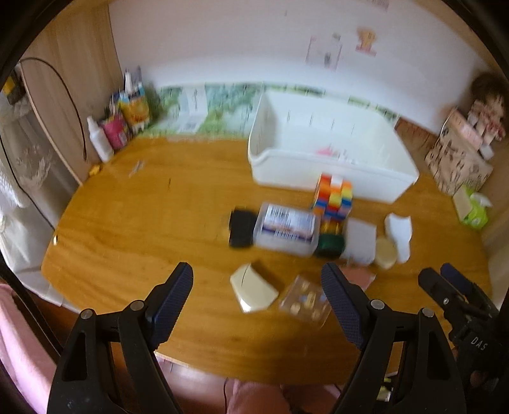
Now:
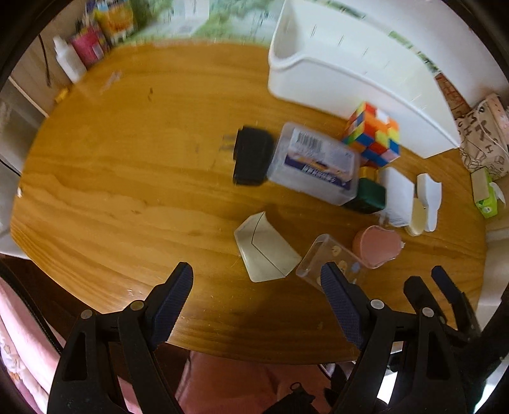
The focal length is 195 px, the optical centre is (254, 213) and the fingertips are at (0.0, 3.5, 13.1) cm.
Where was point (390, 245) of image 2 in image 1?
[359, 280]
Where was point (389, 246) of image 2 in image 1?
[358, 281]
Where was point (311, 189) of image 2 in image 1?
[286, 248]
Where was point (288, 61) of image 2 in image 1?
[259, 157]
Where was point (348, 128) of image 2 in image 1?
[313, 197]
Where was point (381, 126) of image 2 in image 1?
[334, 191]
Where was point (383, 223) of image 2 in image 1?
[349, 265]
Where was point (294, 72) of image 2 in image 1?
[267, 165]
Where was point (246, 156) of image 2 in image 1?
[237, 227]
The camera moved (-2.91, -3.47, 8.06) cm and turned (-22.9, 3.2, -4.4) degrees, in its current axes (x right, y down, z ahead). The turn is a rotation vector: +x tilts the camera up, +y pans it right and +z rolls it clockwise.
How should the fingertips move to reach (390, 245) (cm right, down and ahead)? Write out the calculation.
Match in image 1: (359, 280)
Lens distortion: too large to triangulate
Estimated depth ≈ 18.6 cm
Right of the camera ≈ 15.9 cm
Down from the camera ≈ 3.8 cm
Offset = (right, down, depth) - fingertips = (15.9, 3.8, 18.6) - (0.0, 3.5, 13.1) = (15.9, 0.3, 5.5) cm
Between the fingers? no
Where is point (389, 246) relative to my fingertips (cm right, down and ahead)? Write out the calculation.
Match in image 1: (358, 281)
Lens distortion: too large to triangulate
Estimated depth ≈ 18.5 cm
Right of the camera ≈ 15.7 cm
Down from the camera ≈ 3.9 cm
Offset = (right, down, depth) - fingertips = (15.7, 3.9, 18.5) - (0.0, 3.5, 13.1) = (15.7, 0.4, 5.4) cm
Between the fingers? no
